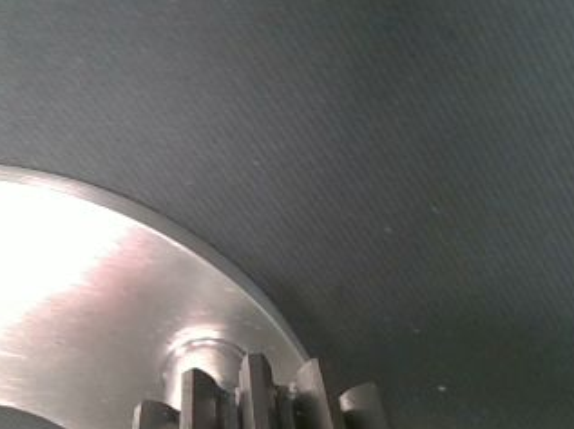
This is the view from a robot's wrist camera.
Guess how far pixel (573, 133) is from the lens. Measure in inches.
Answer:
Roughly 4.7 inches from the viewpoint.
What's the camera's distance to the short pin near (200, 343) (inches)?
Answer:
About 4.7 inches.
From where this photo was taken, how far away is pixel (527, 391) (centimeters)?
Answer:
The camera is 13.9 centimeters from pixel (527, 391).
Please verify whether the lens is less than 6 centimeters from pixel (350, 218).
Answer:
No.
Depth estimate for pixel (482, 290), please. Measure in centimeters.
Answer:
Roughly 12.9 centimeters from the viewpoint.
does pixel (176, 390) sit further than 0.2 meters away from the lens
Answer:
No.
